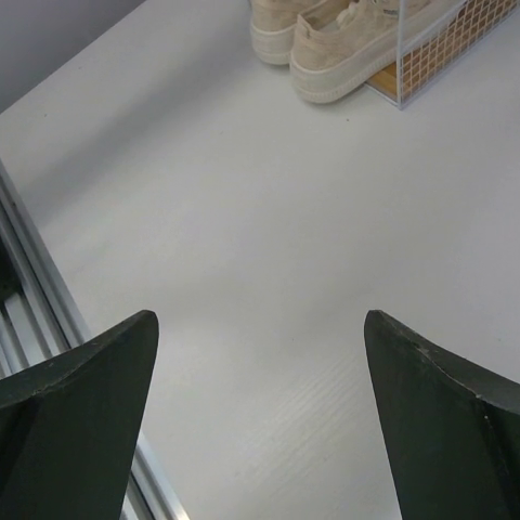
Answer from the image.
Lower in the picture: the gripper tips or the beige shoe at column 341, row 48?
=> the gripper tips
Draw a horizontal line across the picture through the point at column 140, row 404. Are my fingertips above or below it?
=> above
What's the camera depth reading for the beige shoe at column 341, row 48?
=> 0.461 meters
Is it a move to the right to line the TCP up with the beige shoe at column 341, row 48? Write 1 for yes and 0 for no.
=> 1
